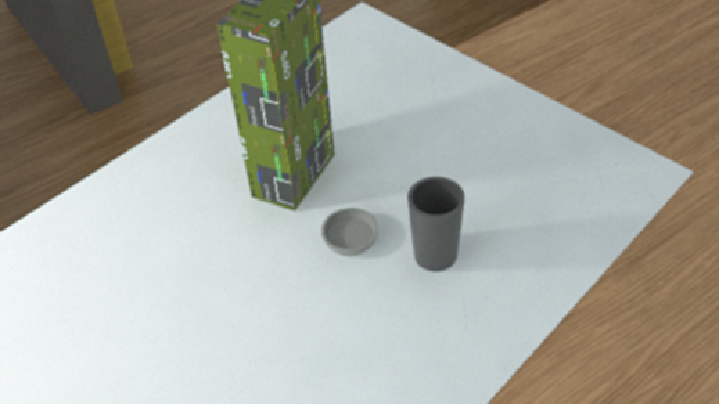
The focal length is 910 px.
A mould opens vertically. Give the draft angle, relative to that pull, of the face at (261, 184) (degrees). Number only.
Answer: 0
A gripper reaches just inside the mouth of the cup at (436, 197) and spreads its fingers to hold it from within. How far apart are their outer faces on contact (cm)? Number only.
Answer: 4.1
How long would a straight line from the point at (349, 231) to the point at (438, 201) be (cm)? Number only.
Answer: 9.3
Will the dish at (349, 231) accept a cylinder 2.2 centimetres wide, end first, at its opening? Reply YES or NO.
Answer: YES
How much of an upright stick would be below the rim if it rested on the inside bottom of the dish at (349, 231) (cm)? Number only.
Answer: 1.0
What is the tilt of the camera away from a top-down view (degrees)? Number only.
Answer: 43
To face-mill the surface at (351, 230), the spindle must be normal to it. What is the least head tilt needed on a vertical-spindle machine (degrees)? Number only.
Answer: 0
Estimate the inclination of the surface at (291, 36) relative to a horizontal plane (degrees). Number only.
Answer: 90
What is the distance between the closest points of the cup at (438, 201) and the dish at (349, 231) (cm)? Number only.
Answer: 3.3
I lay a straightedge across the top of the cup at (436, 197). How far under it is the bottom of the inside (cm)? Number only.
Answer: 7.3
